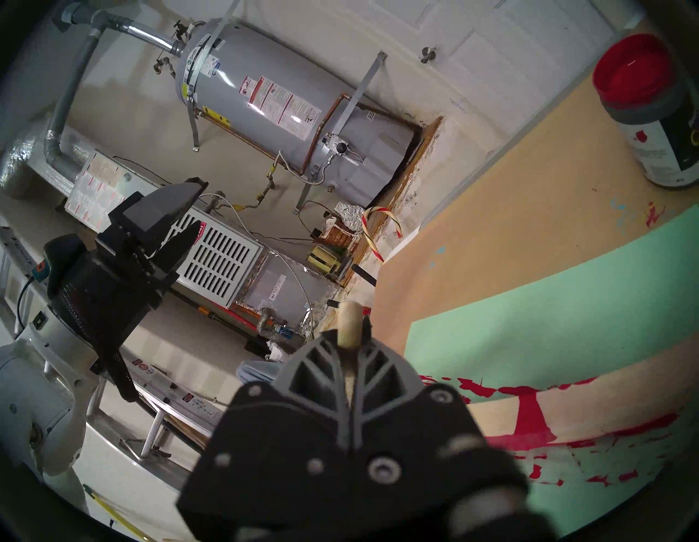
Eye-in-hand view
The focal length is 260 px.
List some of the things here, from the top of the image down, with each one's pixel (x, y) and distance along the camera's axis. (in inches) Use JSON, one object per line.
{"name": "white door", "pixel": [508, 59], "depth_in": 36.8}
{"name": "gray water heater", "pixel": [254, 86], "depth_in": 53.2}
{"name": "wooden board", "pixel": [571, 192], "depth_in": 7.8}
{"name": "wooden board", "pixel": [393, 197], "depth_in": 56.4}

